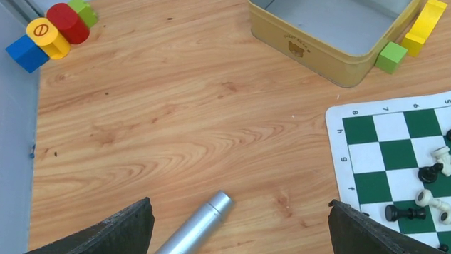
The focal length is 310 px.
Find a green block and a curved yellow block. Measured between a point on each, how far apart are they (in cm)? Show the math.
Green block: pixel (392, 56), depth ≈ 38.1 cm
Curved yellow block: pixel (43, 33), depth ≈ 46.0 cm
Difference in the image plane ≈ 49.1 cm
Depth difference = 46.0 - 38.1 = 7.9 cm
Distance = √(difference in the image plane² + depth difference²) = √(49.1² + 7.9²) = 49.7 cm
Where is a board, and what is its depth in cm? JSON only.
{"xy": [385, 133], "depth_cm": 37.2}
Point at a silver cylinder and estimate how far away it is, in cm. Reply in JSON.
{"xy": [182, 245], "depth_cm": 32.8}
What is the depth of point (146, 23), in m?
0.485
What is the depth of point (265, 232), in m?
0.350
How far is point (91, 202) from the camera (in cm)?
39.1
